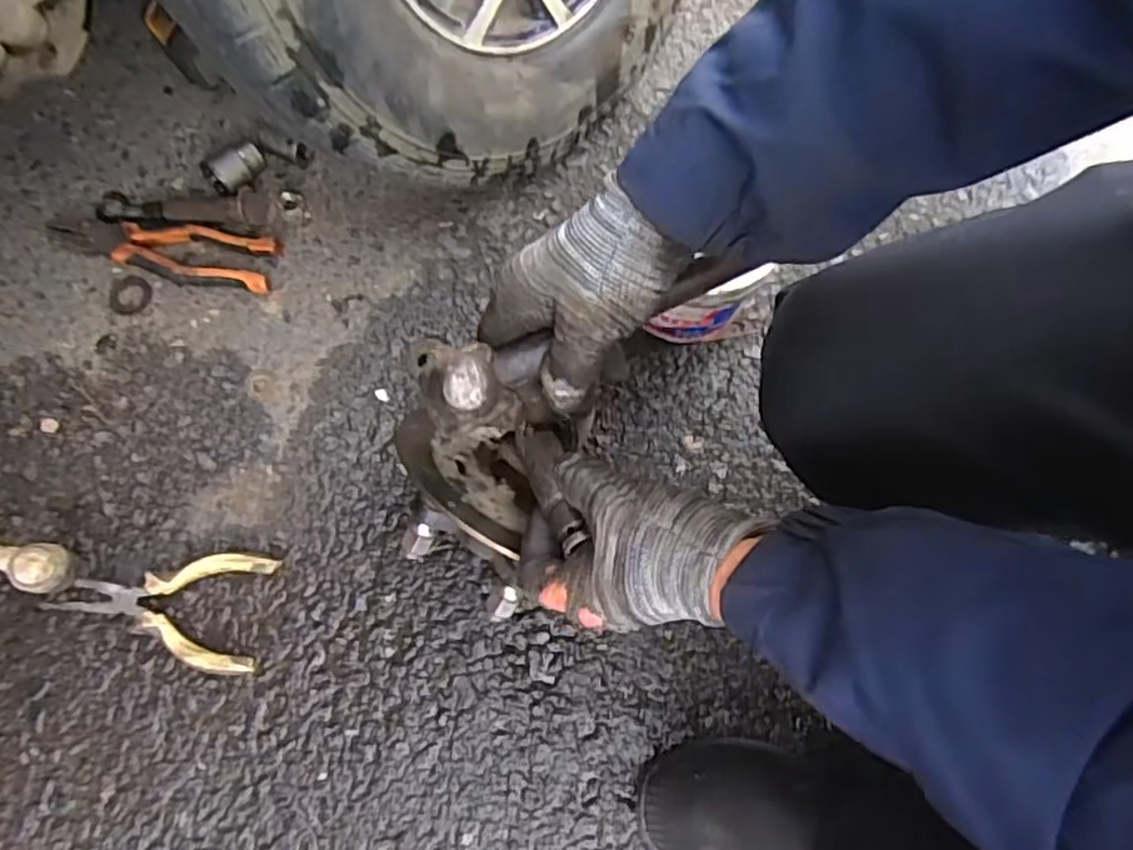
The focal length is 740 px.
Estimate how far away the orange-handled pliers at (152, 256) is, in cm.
62.5
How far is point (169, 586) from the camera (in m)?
0.528
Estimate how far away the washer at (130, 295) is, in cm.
62.3
